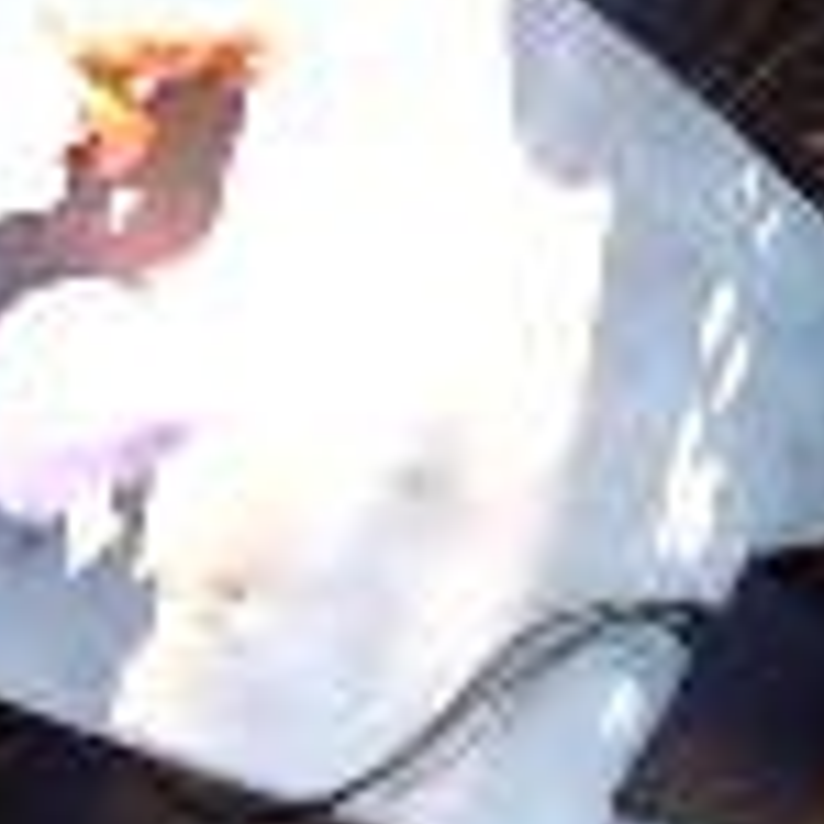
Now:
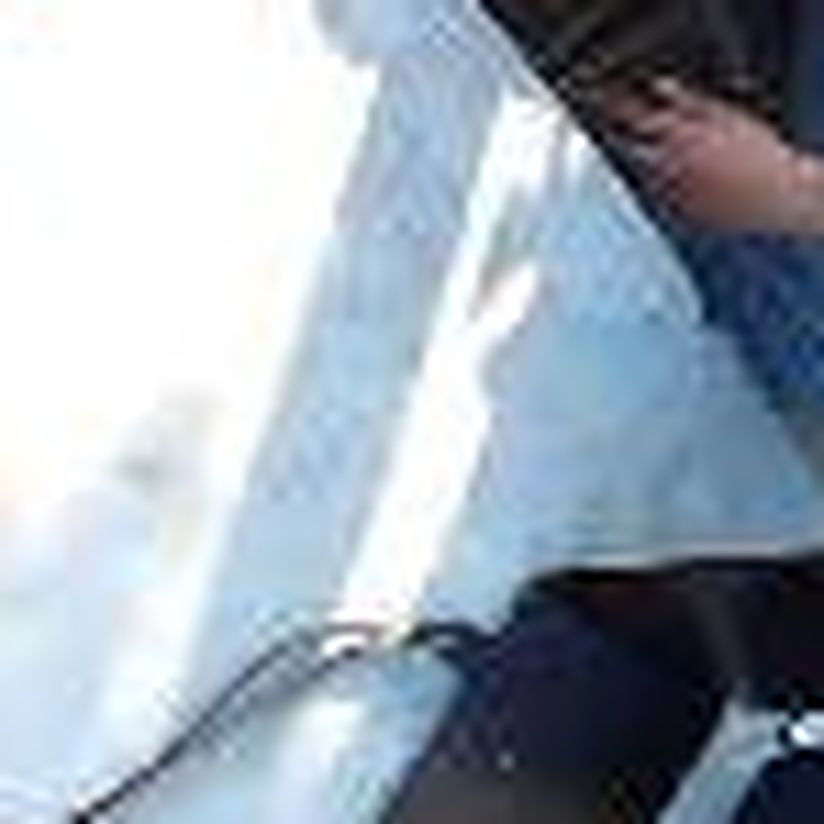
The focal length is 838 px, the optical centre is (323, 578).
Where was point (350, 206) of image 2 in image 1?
[563, 242]
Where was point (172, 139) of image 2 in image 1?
[412, 206]
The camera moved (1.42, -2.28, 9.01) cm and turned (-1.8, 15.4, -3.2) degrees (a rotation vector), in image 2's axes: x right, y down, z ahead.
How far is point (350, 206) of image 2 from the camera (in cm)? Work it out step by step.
Same point in image 1: (563, 242)
Lens distortion: too large to triangulate
Depth ≈ 45.4 cm
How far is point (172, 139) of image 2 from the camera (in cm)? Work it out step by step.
Same point in image 1: (412, 206)
Lens distortion: too large to triangulate
Depth ≈ 39.5 cm
